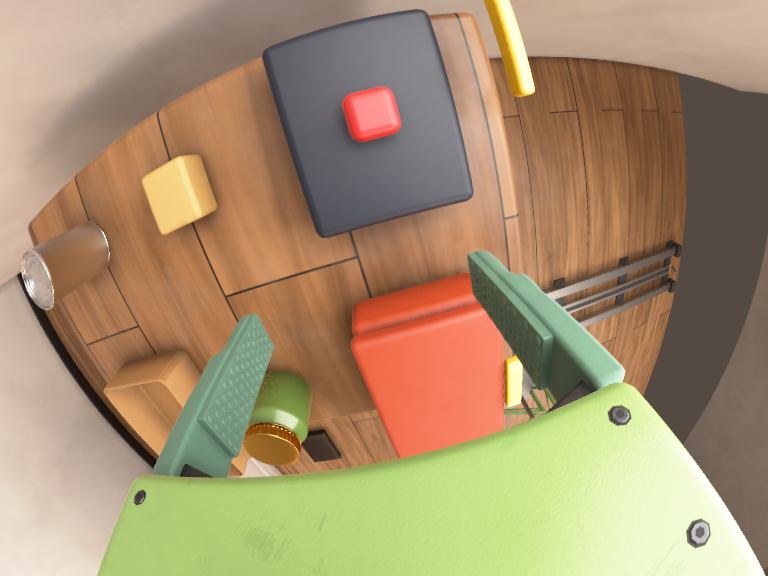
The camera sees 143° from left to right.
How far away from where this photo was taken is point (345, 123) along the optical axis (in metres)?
0.181

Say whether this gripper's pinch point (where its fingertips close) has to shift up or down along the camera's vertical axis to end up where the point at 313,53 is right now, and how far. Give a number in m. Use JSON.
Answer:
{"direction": "up", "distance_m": 0.161}

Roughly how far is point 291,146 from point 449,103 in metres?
0.110

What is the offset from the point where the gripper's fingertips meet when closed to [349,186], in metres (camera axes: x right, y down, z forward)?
(-0.014, -0.076, 0.054)

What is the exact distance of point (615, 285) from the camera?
1.230 m

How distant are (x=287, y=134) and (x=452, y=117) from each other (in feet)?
0.366

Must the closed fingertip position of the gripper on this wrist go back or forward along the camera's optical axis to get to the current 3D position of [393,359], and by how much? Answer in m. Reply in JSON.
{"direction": "forward", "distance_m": 0.088}

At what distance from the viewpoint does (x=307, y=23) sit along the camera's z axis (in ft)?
1.153

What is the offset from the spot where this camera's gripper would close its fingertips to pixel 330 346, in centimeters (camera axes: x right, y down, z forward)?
(-4.6, 5.3, 16.8)

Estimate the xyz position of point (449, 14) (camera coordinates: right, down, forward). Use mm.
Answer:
(56, -233, 186)

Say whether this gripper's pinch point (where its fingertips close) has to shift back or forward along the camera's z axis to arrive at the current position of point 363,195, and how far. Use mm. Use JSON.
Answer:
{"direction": "forward", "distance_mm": 57}

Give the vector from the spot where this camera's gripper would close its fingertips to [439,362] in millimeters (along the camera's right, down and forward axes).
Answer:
(54, 52, 93)

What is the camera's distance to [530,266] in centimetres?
116.4

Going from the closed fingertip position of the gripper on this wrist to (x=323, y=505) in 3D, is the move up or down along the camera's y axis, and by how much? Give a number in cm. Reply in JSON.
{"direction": "down", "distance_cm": 2.6}

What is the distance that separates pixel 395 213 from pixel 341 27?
138 mm

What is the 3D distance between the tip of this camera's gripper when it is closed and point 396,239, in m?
0.136

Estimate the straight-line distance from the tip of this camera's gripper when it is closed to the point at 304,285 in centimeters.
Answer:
15.1

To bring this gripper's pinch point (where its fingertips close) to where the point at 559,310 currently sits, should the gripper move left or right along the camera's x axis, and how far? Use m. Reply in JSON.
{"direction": "right", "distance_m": 0.063}

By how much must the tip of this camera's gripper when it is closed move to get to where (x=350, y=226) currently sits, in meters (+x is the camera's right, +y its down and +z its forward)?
(-0.014, -0.051, 0.067)

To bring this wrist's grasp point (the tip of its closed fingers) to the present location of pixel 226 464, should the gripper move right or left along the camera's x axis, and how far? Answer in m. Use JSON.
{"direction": "left", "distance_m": 0.046}
